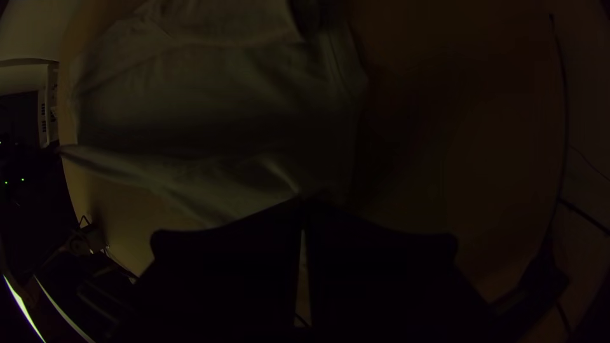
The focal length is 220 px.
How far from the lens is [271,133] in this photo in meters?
0.167

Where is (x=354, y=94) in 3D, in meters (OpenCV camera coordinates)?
(0.038, -0.039, 0.161)

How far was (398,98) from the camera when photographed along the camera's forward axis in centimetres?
17.2

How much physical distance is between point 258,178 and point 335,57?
0.109 meters

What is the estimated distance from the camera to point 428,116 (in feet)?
0.552

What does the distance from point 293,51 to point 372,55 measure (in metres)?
0.069

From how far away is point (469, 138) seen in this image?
16.1 centimetres

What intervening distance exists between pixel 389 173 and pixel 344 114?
0.074 metres

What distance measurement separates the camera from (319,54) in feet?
0.491

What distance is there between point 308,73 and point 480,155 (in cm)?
17.9

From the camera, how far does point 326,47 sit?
0.489 ft

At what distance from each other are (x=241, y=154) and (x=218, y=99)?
0.051 meters

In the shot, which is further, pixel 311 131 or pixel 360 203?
pixel 360 203

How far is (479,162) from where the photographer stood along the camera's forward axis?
16.1 cm

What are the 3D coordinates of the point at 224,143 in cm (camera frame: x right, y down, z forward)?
(-6.6, -0.1, 17.4)

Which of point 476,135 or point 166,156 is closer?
point 476,135

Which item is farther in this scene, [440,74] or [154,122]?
[154,122]

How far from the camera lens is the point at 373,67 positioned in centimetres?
17.2

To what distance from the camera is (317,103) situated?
15.8 cm

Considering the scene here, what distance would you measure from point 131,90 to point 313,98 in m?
0.214

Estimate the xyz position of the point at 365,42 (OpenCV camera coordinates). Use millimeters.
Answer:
(53, -89, 169)
